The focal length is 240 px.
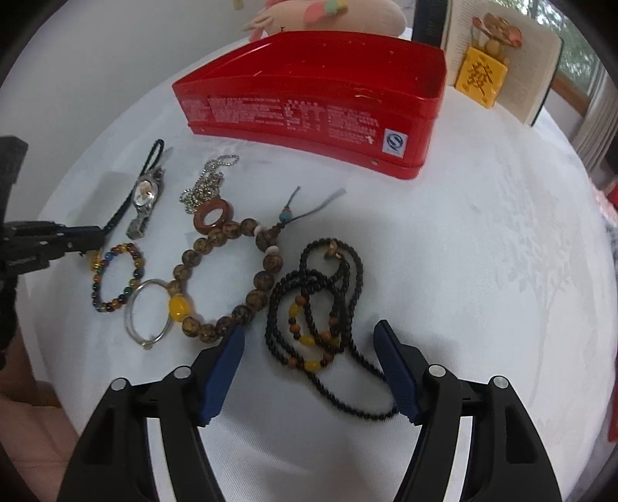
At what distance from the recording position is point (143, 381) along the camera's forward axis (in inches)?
4.39

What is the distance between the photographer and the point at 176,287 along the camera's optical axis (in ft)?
0.429

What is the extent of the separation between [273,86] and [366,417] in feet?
0.691

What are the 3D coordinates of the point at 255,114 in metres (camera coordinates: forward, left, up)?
(0.163, 0.043, 0.121)

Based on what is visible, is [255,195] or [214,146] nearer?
[255,195]

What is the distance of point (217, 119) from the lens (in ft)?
0.601

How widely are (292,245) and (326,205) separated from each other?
0.119 feet

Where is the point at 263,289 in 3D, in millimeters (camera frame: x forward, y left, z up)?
(127, 24, -14)

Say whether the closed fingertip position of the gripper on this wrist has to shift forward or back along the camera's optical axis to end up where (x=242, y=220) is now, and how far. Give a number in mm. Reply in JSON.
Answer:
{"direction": "forward", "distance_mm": 25}

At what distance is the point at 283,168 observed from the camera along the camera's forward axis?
0.172m

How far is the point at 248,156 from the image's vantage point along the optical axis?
18.4 centimetres

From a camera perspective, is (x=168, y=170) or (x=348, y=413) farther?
(x=168, y=170)

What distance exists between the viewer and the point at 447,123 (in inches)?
7.57

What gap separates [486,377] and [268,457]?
0.417ft

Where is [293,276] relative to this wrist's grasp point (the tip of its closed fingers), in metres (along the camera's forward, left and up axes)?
(0.001, 0.009, 0.029)

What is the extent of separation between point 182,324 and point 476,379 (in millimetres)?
174

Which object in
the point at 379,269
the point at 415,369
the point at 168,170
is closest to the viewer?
the point at 415,369

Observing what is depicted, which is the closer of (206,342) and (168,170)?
(206,342)

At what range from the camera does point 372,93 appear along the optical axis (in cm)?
11.0

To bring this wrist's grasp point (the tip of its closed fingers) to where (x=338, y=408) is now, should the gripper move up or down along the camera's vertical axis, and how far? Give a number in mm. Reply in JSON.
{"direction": "down", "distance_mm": 35}

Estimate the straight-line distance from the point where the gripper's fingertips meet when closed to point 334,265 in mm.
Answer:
38

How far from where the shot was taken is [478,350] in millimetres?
103

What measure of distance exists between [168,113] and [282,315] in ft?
1.178

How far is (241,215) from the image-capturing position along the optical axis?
0.512ft

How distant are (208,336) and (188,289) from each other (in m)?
0.037

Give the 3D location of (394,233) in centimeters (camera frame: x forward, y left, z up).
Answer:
(13.9, -5.3, 1.9)

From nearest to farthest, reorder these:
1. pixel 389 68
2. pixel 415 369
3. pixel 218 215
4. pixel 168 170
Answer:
pixel 415 369 < pixel 218 215 < pixel 168 170 < pixel 389 68
